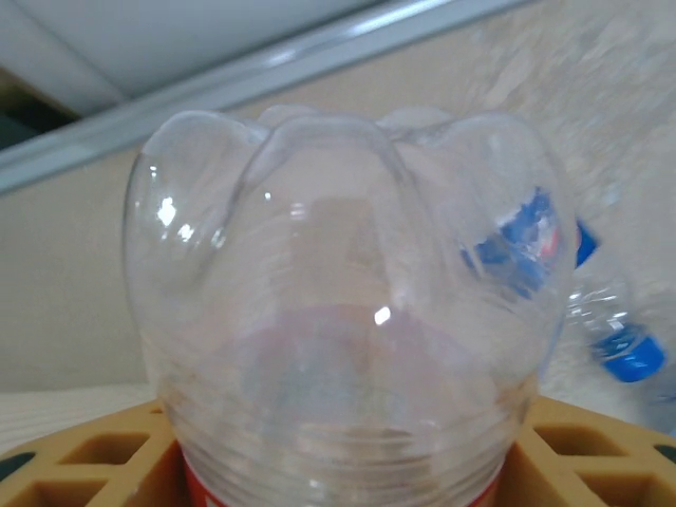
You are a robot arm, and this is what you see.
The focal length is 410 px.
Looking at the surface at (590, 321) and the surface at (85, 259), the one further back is the surface at (85, 259).
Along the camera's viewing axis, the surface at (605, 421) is 7.0 centimeters out.
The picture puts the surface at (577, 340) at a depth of 25.6 centimeters.
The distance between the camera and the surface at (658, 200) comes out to 26.1 centimeters.
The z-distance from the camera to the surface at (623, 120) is 27.5 centimeters.
